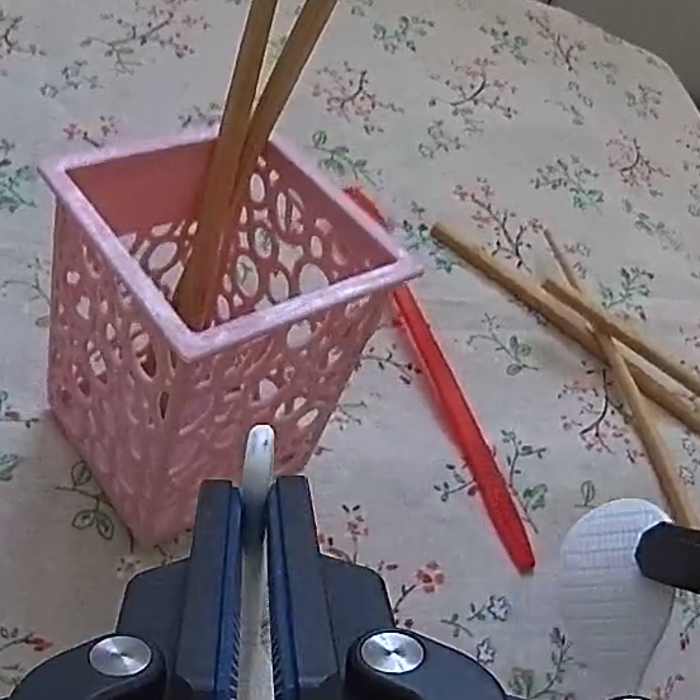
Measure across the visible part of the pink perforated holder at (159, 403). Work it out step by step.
Real size: about 10.0 cm
Edge pixels: (49, 341), (375, 330)
Size in pixels = sqrt((375 - 49)^2 + (341 - 330)^2) = 326 px
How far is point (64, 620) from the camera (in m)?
0.223
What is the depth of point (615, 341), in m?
0.348
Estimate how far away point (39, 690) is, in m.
0.074
